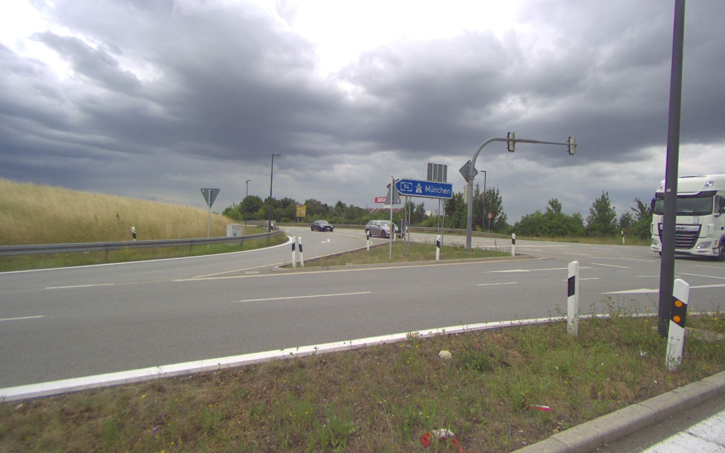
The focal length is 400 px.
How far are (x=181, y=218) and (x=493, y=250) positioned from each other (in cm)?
2037

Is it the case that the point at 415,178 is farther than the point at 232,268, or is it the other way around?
the point at 415,178

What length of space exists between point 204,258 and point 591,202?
4196 cm

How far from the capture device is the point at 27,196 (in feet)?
78.7

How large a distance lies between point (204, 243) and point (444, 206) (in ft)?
135

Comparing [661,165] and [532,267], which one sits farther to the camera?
[532,267]

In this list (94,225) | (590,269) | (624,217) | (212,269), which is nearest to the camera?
(212,269)

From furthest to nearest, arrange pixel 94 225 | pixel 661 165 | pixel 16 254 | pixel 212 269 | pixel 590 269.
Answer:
pixel 94 225 → pixel 16 254 → pixel 590 269 → pixel 212 269 → pixel 661 165

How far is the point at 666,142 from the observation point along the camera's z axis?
5321 mm

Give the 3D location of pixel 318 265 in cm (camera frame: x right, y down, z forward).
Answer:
(-143, 123, 1324)

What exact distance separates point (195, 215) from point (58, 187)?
45.5 feet

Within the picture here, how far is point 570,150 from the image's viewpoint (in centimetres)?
2440

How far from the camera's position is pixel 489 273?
12.1m

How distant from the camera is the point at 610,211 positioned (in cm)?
4409

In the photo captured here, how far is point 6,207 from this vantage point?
20726mm

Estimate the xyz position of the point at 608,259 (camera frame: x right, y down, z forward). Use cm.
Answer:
(993, 128, 1634)

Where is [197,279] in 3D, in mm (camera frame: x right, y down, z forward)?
(-4264, 1322, 10424)

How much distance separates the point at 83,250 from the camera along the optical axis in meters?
18.0

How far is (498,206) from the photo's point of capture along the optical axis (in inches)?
2006

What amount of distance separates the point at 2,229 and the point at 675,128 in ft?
74.9

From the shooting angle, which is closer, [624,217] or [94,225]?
[94,225]

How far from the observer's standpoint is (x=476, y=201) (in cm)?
5251

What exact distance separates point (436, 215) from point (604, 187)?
70.7 ft
